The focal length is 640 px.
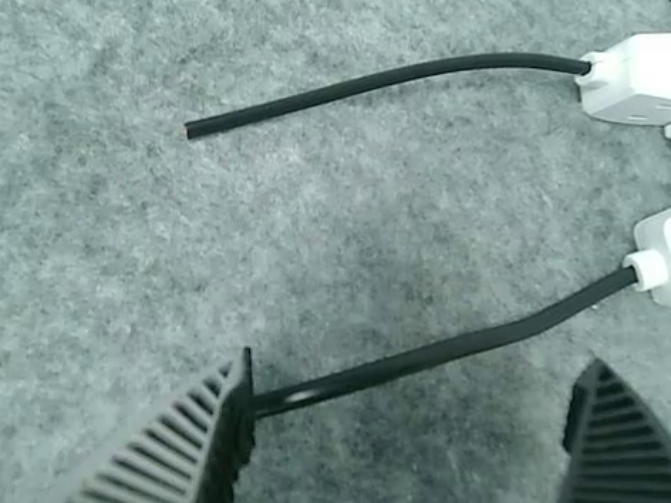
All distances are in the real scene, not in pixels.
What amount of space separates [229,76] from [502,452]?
0.12 meters

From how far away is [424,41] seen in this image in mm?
203

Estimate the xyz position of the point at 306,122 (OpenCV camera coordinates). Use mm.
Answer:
(-8, -36, 178)

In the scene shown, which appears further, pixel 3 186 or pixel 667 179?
pixel 667 179

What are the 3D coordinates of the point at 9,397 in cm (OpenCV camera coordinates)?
(-6.8, 3.1, 13.3)

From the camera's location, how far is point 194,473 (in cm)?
8.6

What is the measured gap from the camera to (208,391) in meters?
0.10

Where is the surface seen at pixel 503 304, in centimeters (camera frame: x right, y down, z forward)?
(4.7, 1.5, 18.1)

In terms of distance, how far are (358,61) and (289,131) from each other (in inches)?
1.36

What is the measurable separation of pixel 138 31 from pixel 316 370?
3.93 inches

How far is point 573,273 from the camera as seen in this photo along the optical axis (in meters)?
0.19

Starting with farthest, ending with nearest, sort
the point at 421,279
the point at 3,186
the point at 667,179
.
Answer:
1. the point at 667,179
2. the point at 421,279
3. the point at 3,186

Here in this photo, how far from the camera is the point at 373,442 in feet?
0.51

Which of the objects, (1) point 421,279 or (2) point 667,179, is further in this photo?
(2) point 667,179

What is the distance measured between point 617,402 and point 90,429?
0.10m

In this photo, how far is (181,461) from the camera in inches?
3.46

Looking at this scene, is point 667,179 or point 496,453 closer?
point 496,453

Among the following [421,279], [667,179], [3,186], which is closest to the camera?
[3,186]

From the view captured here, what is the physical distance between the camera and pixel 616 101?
0.20m

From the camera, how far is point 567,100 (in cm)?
21.6

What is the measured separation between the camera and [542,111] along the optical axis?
21.0cm

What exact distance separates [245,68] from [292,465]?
10.5 centimetres

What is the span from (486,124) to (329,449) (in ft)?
0.36
